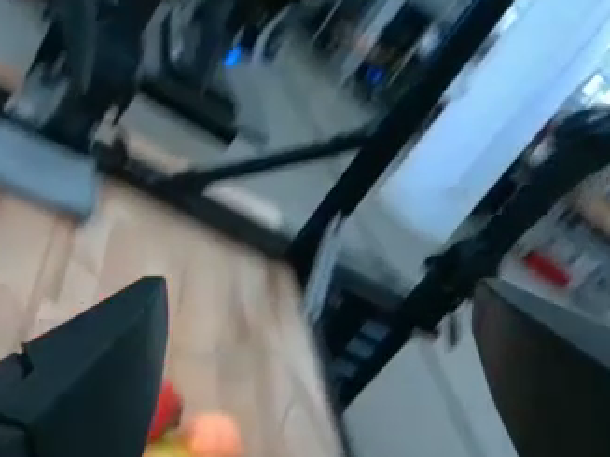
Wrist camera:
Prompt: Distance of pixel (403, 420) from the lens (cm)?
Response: approximately 205.7 cm

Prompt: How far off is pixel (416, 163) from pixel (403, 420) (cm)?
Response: approximately 247.9 cm

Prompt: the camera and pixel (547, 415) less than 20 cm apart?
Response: yes

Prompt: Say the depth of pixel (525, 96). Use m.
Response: approximately 3.952 m

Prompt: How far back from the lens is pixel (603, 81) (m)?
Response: approximately 4.153 m

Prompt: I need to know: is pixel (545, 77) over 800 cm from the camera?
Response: no

